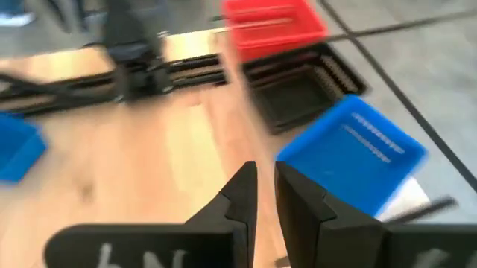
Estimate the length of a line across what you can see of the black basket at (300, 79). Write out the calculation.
True span: about 16.7 cm
Opposite edges: (254, 101), (347, 65)
Apparent span = sqrt((347 - 254)^2 + (101 - 65)^2) = 100 px
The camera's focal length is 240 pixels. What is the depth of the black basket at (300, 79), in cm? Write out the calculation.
Distance = focal length * true span / apparent span = 240 * 16.7 / 100 = 40.1 cm
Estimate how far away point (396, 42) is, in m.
2.005
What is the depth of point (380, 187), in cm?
30.4
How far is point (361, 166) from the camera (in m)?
0.337
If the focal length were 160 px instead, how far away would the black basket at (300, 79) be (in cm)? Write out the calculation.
Distance = focal length * true span / apparent span = 160 * 16.7 / 100 = 26.7 cm
